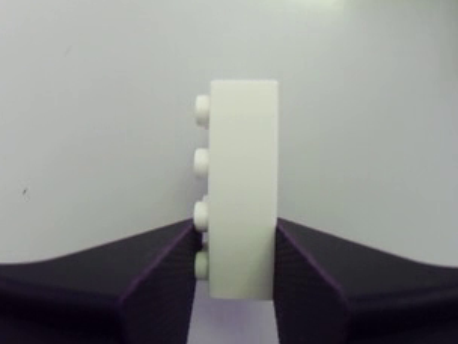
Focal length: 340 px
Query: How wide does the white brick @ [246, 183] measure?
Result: roughly 2.3 cm
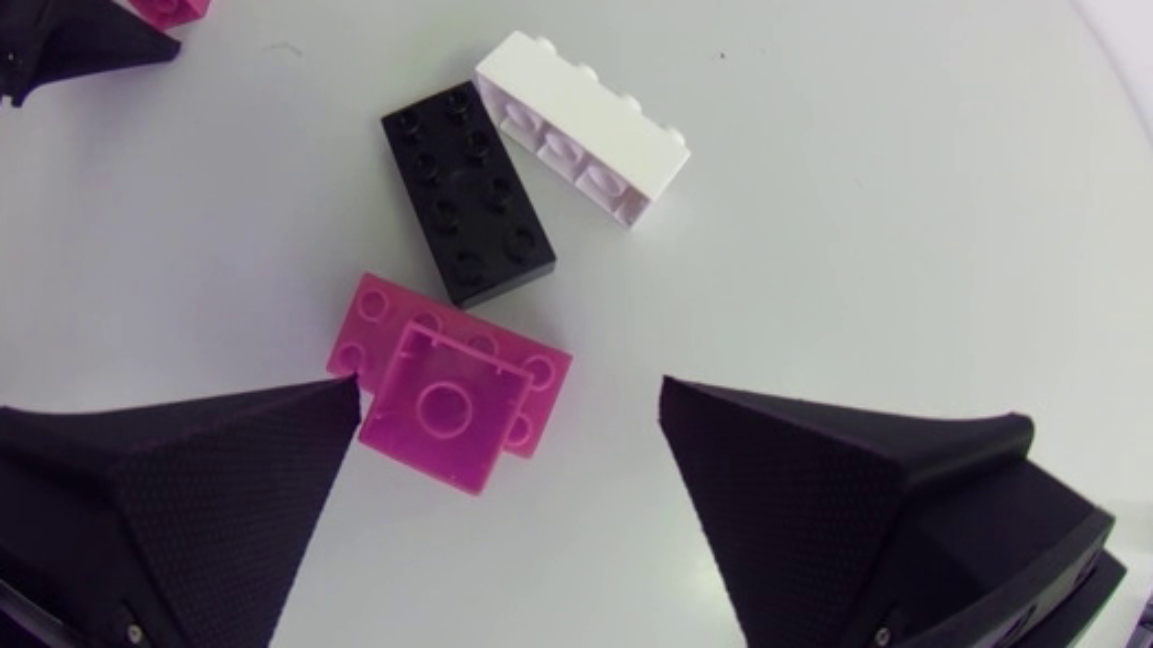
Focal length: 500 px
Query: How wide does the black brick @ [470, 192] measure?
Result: roughly 3.1 cm
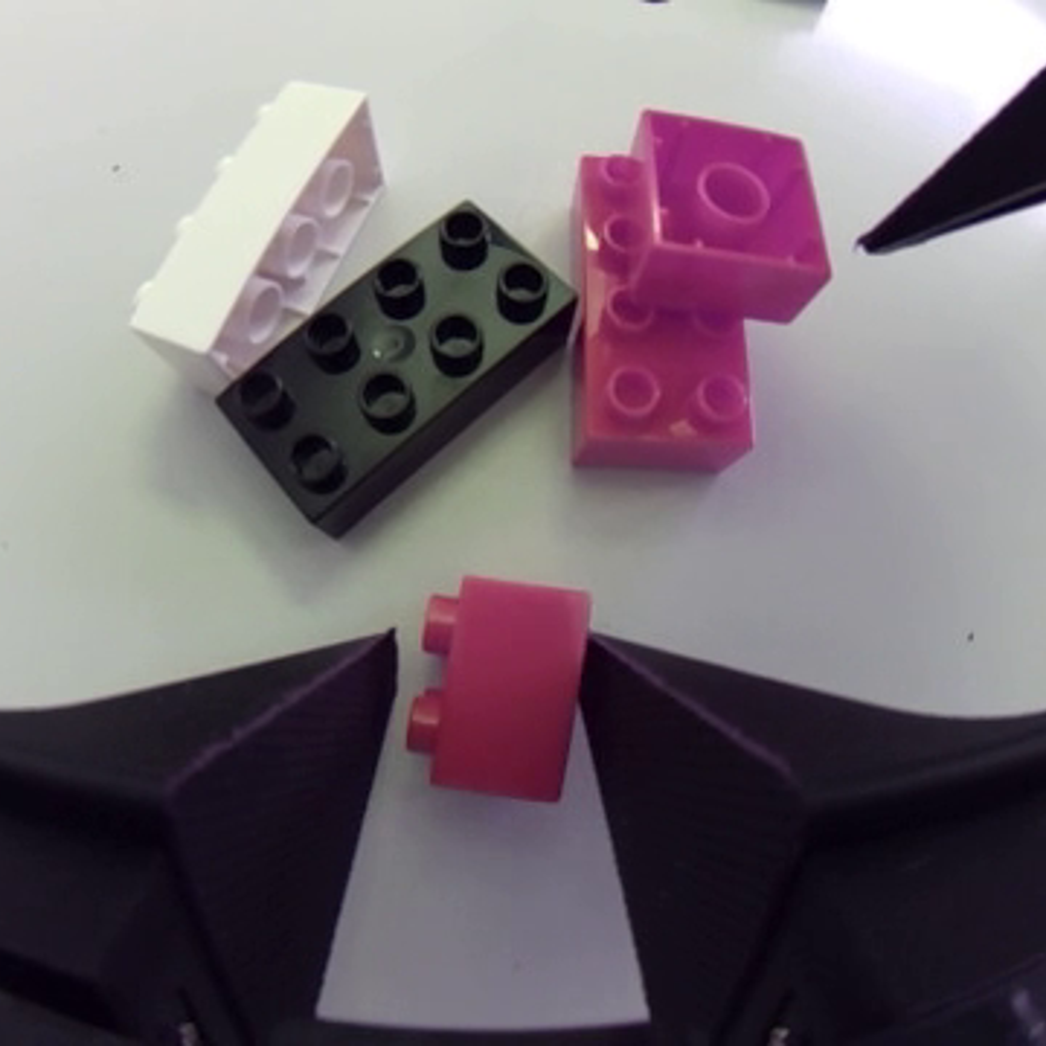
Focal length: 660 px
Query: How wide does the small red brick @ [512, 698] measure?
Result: roughly 1.9 cm
